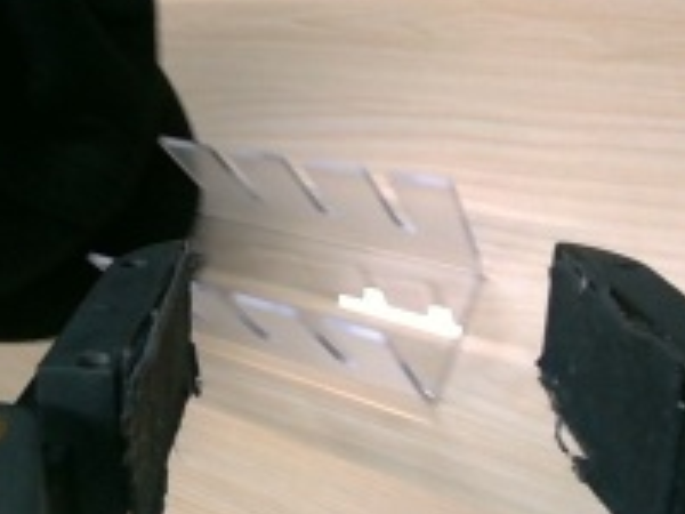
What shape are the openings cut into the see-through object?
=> They are narrow, slanted slots that are open at the top edge.
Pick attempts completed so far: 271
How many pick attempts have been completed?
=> 271 pick attempts have been completed.
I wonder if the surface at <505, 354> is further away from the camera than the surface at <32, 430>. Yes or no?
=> yes
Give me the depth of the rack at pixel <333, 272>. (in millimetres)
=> 357 millimetres
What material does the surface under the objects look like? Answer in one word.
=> Wood
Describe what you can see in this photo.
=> A clear plastic holder with slanted slots along its two raised sides sits on a pale surface with a wood grain. Two dark gripper fingers reach in from the left and right edges. Something black fills the upper left corner.
